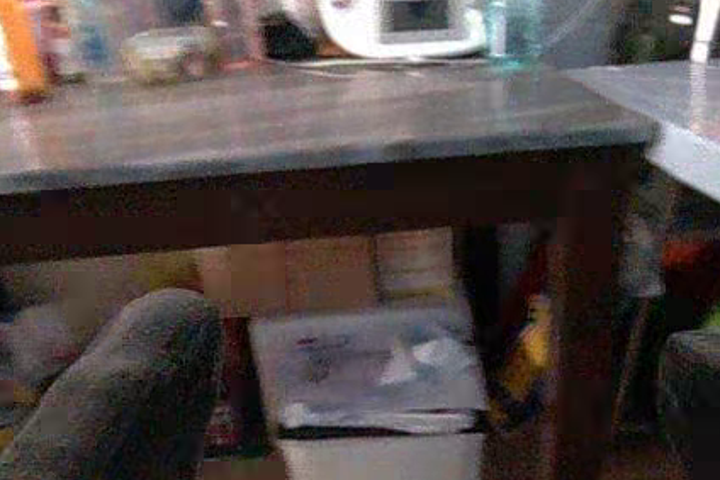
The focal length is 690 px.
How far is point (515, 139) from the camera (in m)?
0.61
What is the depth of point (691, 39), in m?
0.96
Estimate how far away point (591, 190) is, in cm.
65.5
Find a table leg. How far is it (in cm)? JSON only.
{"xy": [585, 255], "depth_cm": 69.5}
